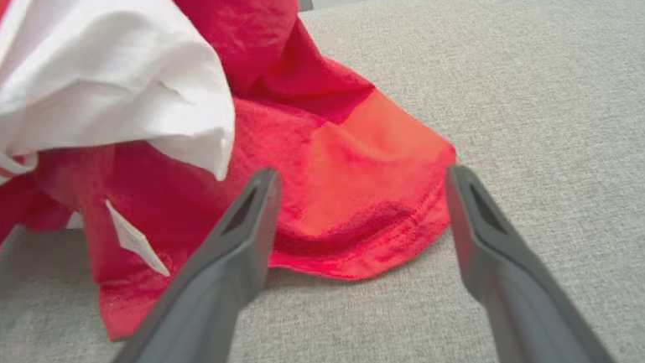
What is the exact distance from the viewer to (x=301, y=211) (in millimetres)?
198

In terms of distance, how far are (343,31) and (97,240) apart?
0.861ft

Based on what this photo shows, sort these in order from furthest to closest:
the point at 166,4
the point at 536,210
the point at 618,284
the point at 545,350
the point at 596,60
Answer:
the point at 596,60 > the point at 536,210 > the point at 618,284 > the point at 166,4 > the point at 545,350

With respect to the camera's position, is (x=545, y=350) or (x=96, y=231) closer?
(x=545, y=350)

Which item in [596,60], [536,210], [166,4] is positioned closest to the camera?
[166,4]

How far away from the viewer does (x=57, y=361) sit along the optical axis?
0.19 m

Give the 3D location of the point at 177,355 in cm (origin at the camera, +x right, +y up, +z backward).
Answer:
(-2.1, -2.6, -6.5)

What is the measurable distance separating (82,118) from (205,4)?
7.0 cm

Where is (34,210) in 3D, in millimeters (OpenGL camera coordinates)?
(-138, -13, -206)

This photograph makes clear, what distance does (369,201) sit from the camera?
0.641 ft

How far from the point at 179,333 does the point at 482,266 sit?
57mm

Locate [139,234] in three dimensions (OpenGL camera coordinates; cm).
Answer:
(-7.7, -2.2, -18.3)

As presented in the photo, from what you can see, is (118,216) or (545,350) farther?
(118,216)

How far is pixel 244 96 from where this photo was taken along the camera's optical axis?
0.21 m

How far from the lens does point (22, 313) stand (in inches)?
8.35

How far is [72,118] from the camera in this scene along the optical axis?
133 mm

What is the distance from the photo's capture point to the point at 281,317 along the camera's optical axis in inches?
7.30

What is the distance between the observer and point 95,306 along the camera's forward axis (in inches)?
8.12

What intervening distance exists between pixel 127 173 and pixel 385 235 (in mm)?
116

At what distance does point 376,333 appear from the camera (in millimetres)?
174

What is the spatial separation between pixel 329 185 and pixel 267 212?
10.9cm

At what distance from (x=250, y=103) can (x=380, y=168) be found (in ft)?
0.24
